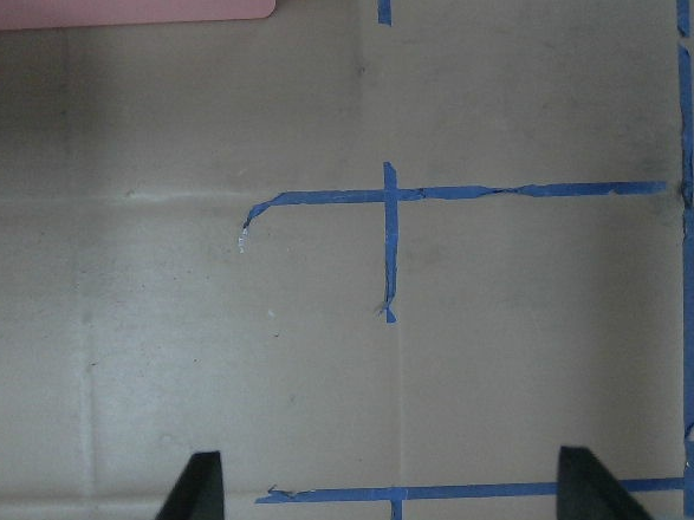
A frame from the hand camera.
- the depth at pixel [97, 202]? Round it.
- 44 cm
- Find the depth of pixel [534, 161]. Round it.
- 44 cm
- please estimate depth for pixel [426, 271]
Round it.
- 44 cm
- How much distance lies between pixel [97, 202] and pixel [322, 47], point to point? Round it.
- 22 cm
